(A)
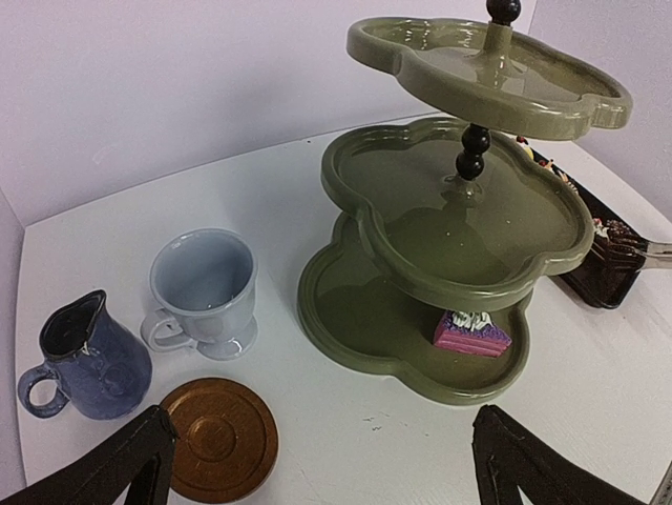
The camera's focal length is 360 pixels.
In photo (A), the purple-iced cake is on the right.
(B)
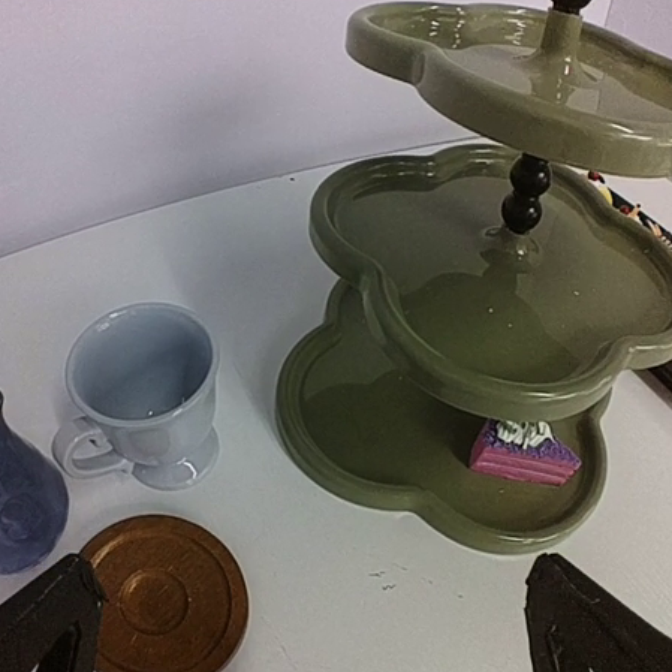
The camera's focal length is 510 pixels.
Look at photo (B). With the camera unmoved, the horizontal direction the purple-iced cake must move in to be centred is left.
